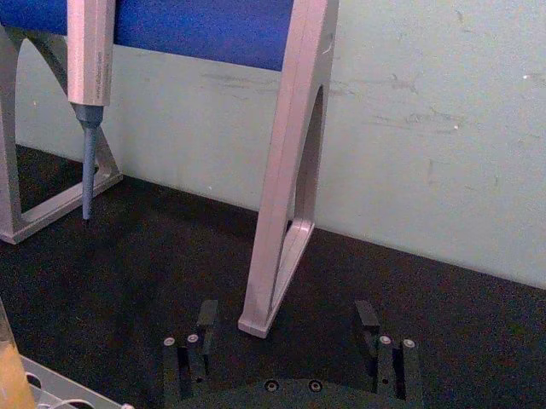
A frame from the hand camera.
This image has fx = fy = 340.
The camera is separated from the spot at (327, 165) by 38.0 centimetres.
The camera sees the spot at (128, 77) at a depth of 41.4 centimetres.
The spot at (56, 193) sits 43.5 centimetres from the camera.
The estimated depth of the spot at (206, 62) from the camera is 37.3 centimetres.
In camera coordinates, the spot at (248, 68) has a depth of 36.1 centimetres.
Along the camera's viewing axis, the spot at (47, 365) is 24.9 centimetres out.
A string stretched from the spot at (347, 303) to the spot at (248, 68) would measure 26.5 centimetres.
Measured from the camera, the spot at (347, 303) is 32.3 centimetres away.
